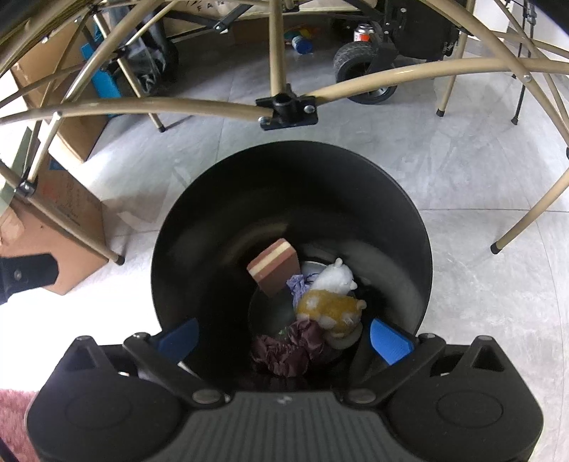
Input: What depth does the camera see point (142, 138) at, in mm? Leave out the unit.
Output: 685
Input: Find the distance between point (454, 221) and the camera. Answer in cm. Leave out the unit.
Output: 47.3
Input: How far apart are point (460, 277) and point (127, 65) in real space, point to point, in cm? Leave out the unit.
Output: 89.6
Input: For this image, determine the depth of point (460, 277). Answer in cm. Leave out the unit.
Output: 43.1
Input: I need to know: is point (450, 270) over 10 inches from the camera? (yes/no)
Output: yes
